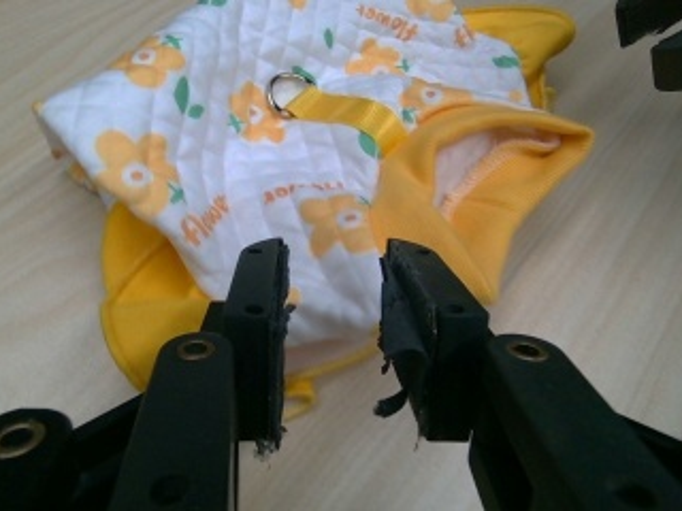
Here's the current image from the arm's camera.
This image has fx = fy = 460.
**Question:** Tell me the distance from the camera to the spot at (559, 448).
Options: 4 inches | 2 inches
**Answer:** 2 inches

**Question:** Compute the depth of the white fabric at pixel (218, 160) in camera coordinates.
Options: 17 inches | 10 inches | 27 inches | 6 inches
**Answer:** 6 inches

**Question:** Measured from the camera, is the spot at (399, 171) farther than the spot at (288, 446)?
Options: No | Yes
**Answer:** Yes

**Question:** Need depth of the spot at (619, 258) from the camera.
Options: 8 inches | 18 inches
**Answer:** 8 inches

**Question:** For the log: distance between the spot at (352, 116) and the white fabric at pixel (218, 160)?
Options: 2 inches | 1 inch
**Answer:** 2 inches

